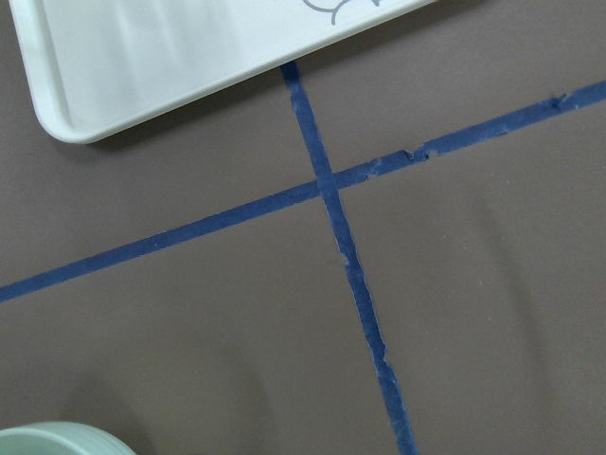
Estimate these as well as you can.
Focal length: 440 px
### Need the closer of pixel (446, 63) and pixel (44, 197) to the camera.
Pixel (446, 63)

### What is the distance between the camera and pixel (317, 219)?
25.6 cm

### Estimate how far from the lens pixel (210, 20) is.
27.4 cm

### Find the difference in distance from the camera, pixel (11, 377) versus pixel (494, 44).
5.3 cm

